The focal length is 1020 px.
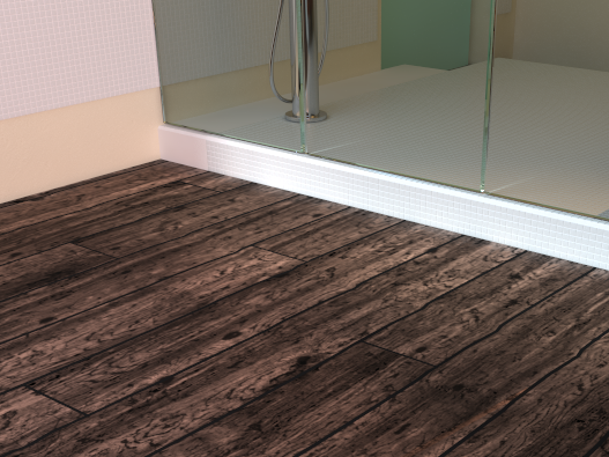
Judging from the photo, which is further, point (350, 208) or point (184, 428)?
point (350, 208)

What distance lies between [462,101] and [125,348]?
1.19 meters

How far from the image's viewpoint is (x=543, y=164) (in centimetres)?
277

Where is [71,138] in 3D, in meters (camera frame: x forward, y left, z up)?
(3.49, 0.77, 0.29)

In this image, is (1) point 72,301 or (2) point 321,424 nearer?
(2) point 321,424

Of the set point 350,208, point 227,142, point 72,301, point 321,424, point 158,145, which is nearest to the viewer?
point 321,424

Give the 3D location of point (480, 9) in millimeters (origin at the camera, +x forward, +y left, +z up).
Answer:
(2763, -471, 582)

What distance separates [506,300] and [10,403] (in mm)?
1194

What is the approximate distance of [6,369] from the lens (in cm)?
225

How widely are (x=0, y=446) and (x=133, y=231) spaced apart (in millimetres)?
1184

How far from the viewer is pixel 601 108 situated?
2.60 metres

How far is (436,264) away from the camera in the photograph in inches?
109

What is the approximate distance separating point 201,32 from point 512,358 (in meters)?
1.76

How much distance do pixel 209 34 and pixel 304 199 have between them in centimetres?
65

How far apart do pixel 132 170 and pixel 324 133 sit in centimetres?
78

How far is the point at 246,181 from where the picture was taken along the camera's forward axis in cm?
353

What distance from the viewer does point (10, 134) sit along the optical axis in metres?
3.32

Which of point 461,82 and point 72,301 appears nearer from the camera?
point 72,301

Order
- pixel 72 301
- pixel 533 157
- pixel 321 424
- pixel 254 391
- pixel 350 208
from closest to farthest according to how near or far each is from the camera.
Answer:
pixel 321 424 → pixel 254 391 → pixel 72 301 → pixel 533 157 → pixel 350 208

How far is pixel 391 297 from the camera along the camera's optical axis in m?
2.56

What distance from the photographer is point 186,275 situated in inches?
108

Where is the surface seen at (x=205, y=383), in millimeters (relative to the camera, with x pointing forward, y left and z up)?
(2166, 210, -328)

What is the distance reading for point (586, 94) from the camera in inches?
103
